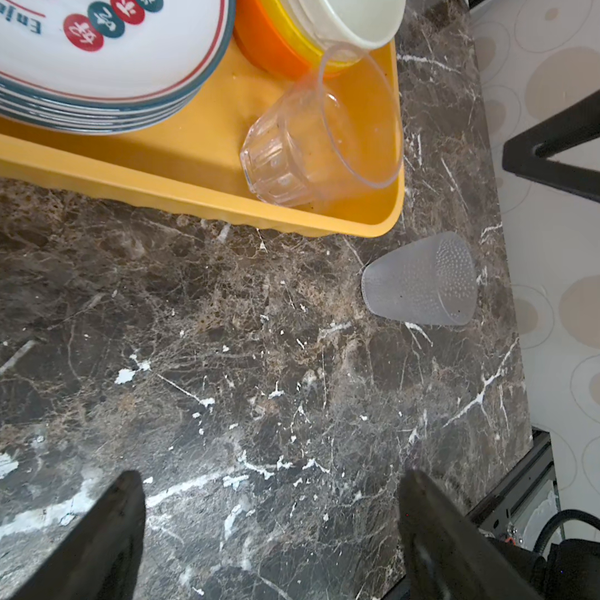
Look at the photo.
- If this photo were printed as a transparency, would the frosted cup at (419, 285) appear on the right or left when viewed face-down?
- left
- Pushing the frosted cup rightward: does that bring it nearer the image centre?
- no
